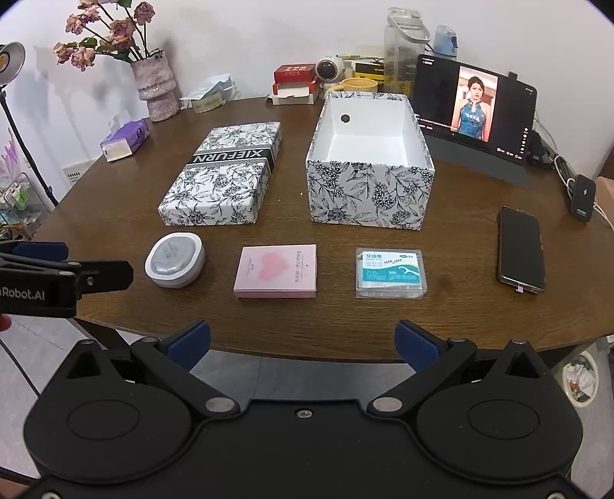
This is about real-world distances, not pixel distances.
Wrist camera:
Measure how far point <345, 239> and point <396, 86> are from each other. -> about 51.7 cm
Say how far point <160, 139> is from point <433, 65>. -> about 72.2 cm
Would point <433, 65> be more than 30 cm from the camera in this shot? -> yes
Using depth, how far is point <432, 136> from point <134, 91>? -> about 100.9 cm
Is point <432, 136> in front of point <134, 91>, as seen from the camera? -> yes
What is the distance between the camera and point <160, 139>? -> about 68.7 cm
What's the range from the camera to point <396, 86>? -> about 62.3 cm
